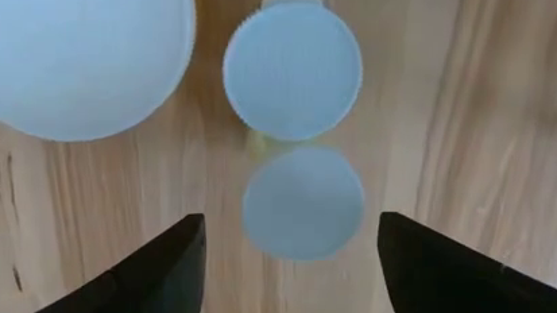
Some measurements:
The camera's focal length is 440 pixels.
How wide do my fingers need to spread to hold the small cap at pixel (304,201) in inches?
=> 1.0 inches
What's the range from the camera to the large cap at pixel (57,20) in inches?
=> 2.8 inches
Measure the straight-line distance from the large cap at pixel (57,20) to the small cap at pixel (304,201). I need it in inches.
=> 2.2 inches
